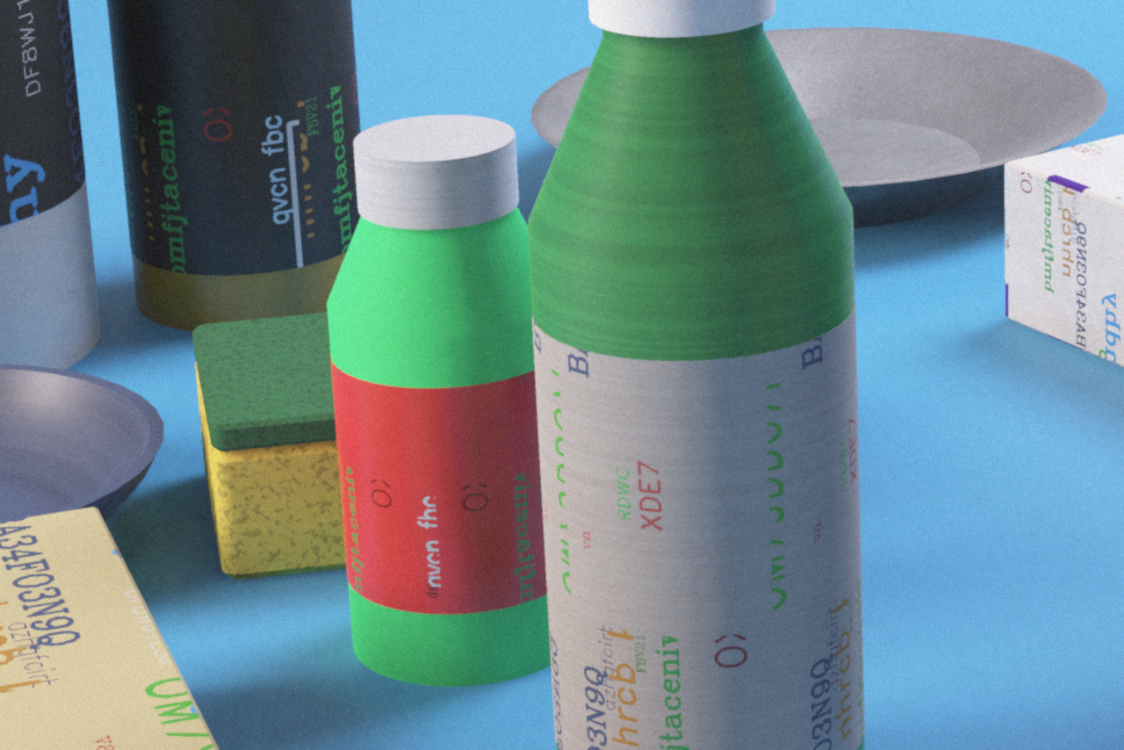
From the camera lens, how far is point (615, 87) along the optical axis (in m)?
0.568

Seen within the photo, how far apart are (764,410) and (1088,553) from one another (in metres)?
0.168

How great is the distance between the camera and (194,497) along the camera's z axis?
2.530ft

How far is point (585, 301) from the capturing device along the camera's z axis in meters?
0.570

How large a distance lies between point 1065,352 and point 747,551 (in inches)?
10.52

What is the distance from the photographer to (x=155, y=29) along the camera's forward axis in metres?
0.848

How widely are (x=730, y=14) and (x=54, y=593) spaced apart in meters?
0.163

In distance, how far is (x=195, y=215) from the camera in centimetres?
86.1

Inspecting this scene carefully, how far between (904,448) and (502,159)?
16.1 cm

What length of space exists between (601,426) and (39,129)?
29.3 centimetres

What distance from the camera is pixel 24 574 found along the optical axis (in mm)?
635

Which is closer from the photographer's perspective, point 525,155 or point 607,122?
point 607,122

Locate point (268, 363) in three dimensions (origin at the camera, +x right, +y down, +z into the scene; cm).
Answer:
(-6.2, -0.2, 74.7)

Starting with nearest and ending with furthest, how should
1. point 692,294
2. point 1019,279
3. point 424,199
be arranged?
point 692,294 → point 424,199 → point 1019,279

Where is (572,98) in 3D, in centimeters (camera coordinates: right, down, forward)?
(0.3, -7.6, 98.3)

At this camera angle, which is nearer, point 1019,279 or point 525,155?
point 1019,279

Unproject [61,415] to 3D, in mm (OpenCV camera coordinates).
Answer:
(-109, 9, 778)

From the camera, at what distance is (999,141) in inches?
37.99

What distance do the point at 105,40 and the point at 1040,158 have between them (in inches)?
15.79

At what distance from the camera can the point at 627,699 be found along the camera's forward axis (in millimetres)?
591

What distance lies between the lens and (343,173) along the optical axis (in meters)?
0.872

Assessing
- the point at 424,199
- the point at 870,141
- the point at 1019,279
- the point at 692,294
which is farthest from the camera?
the point at 870,141
